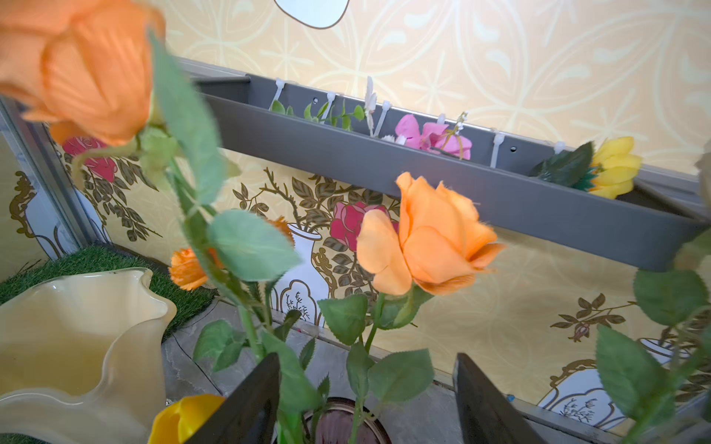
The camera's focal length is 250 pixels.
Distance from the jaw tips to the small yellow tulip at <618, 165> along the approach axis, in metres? 0.121 m
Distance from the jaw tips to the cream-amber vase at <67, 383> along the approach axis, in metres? 0.086 m
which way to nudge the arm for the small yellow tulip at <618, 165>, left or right right
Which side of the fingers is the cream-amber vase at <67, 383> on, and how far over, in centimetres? 28.5 cm left
